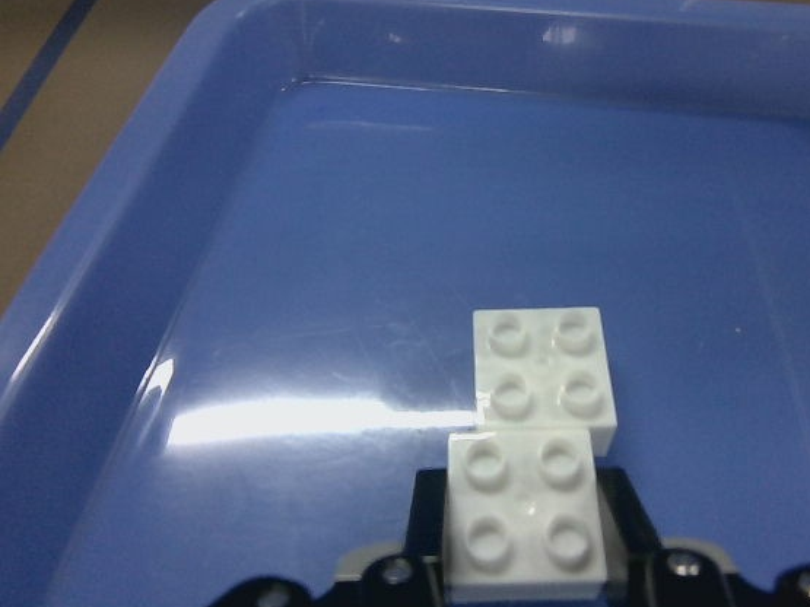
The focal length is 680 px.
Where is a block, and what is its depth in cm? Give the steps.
Location: (540, 358)
Opposite edges: (475, 384), (609, 380)
Apparent span = sqrt((609 - 475)^2 + (384 - 380)^2) = 134 px
Actual span ≈ 3.2 cm
Depth = focal length * actual span / apparent span = 680 * 3.2 / 134 = 16.2 cm
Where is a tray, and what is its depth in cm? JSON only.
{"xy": [361, 161], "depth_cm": 23.1}
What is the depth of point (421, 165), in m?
0.23
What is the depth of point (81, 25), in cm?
28.4
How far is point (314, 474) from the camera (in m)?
0.17
